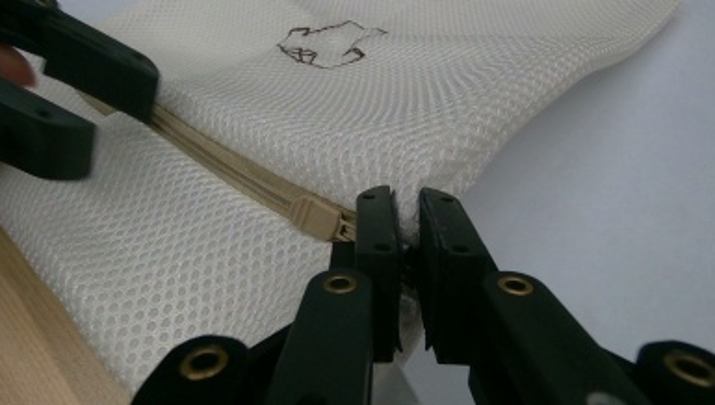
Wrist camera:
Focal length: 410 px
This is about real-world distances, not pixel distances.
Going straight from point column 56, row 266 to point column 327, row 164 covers 89 millimetres.
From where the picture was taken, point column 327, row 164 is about 119 millimetres away.
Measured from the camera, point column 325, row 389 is 47 millimetres away.
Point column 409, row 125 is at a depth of 127 millimetres.
